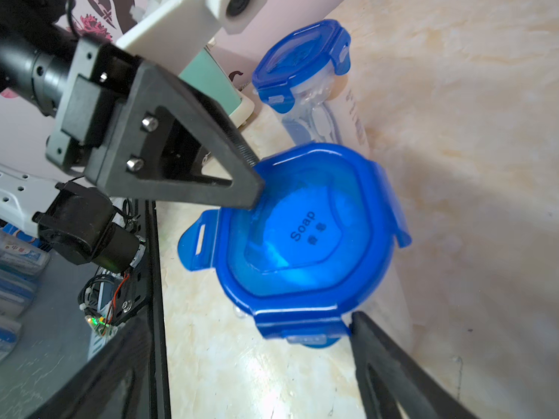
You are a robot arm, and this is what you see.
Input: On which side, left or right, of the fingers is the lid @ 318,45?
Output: Should be right.
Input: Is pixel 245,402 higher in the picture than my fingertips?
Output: No.
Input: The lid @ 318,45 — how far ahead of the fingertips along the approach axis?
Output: Approximately 6.8 inches.
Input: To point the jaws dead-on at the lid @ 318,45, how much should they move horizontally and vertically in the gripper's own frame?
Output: Go 2.2 inches right and 3.6 inches up.
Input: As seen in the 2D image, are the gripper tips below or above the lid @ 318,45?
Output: The gripper tips appear below the lid @ 318,45 in the 2D image.
